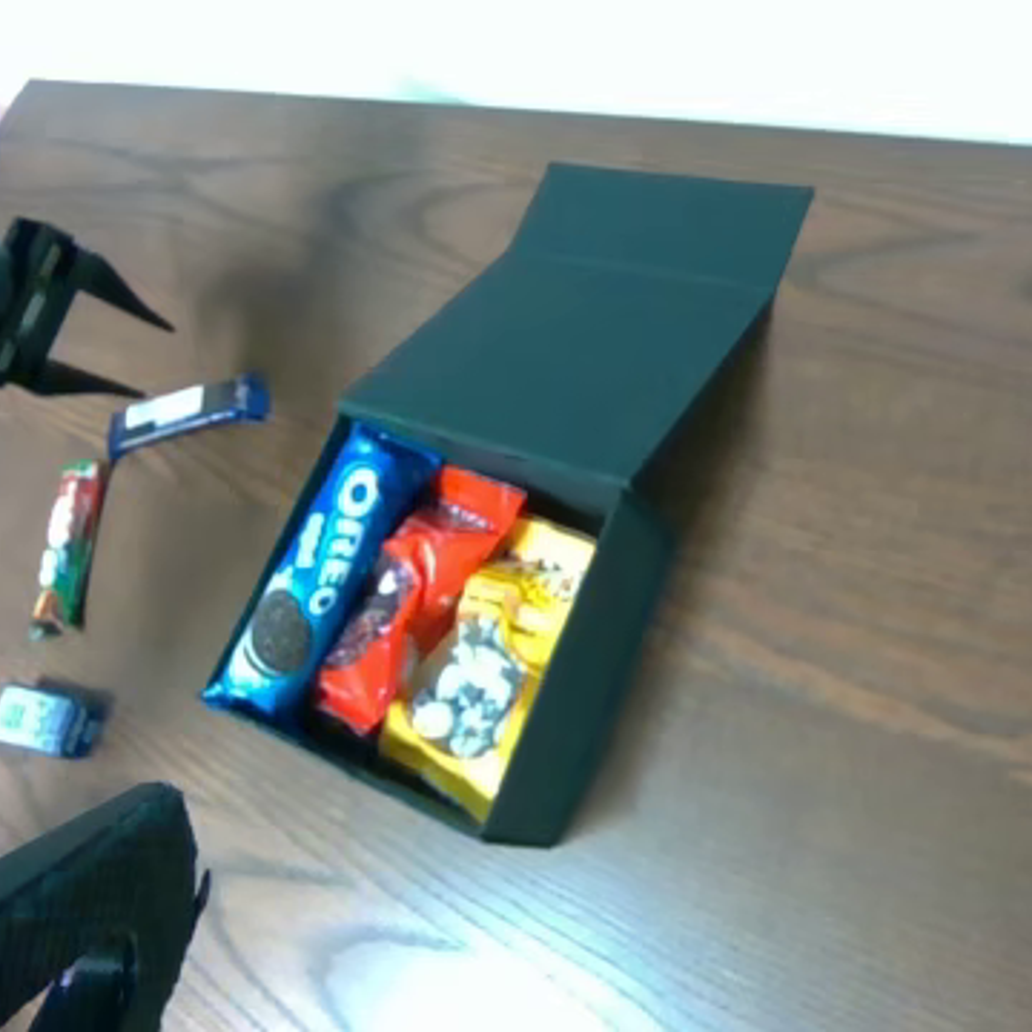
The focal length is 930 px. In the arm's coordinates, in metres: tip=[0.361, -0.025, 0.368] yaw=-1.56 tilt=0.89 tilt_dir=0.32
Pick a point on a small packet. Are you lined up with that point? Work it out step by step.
Small packet: pixel (448, 540)
Spot straight below the gripper: (918, 898)
Gap right in the picture ~ -0.228 m
Gap up in the picture ~ 0.181 m
Picture right, in the arm's axes = (cos(yaw), sin(yaw)) = (cos(-1.56), sin(-1.56)) = (0.011, -1.000)
Picture up, in the arm's axes = (-sin(yaw), cos(yaw)) = (1.000, 0.011)
Move = gap right * picture right + gap up * picture up = -0.228 * (0.011, -1.000) + 0.181 * (1.000, 0.011) = (0.178, 0.230) m
Target = tip + move = (0.361, -0.025) + (0.178, 0.230) = (0.539, 0.205) m
Length of the move = sqrt(0.178**2 + 0.230**2) = 0.291 m
Lined up (within 0.02 m)? 0.291 >= 0.02, so no
